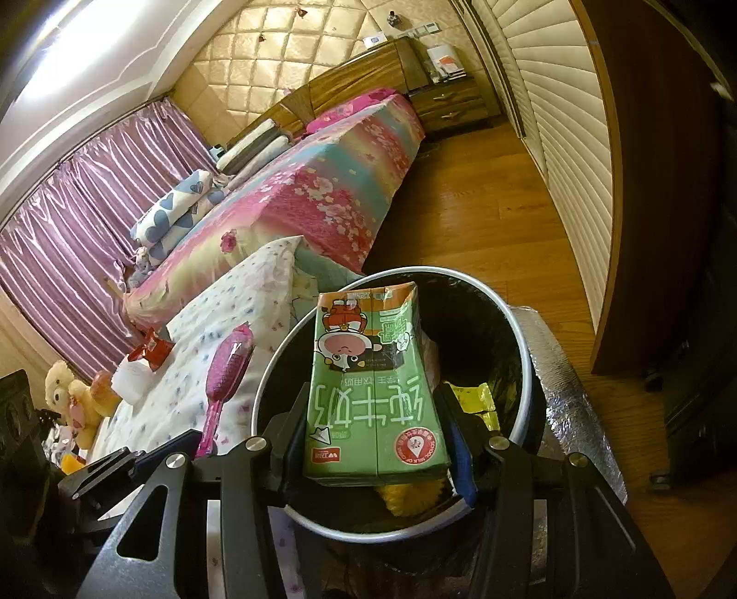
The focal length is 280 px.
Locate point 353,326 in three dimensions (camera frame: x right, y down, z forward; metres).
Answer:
(-0.009, 0.004, 0.119)

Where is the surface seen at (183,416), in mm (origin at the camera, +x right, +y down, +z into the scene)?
(-186, 98, 219)

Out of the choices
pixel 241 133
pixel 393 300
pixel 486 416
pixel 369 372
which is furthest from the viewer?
pixel 241 133

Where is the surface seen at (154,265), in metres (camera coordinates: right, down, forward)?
(-1.490, -0.345, 1.476)

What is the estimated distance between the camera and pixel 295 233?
683 mm

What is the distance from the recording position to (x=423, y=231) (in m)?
1.118

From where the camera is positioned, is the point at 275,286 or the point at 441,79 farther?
the point at 441,79

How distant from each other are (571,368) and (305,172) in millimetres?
831

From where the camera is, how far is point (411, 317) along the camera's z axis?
0.117m

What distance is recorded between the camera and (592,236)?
0.481 metres

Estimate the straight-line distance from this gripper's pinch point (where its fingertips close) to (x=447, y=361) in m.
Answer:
0.140

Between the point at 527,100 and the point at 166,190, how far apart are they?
3.186 metres

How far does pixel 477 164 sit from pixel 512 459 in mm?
1602

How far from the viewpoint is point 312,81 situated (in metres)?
1.807

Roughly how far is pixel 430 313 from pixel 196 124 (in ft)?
12.618

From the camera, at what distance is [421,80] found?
159.7cm

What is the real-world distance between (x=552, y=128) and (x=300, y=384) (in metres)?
0.871

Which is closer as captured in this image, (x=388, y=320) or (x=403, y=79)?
(x=388, y=320)

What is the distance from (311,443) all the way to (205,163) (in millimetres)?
3714

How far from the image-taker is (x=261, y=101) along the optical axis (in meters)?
2.112

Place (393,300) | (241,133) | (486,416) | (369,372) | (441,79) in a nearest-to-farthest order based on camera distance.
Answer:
(369,372), (393,300), (486,416), (441,79), (241,133)

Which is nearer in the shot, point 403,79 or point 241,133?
point 403,79

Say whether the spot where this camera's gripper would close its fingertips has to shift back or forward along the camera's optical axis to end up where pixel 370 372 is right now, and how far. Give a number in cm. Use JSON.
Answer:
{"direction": "back", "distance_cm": 2.5}

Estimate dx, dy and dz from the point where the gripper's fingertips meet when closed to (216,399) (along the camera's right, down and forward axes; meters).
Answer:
(-0.093, 0.012, 0.013)

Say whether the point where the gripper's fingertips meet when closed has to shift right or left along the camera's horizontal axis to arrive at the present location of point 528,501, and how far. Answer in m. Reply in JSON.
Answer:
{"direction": "right", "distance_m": 0.036}

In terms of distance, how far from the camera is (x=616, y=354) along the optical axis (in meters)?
0.399

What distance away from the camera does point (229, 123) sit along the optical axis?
234.7 cm
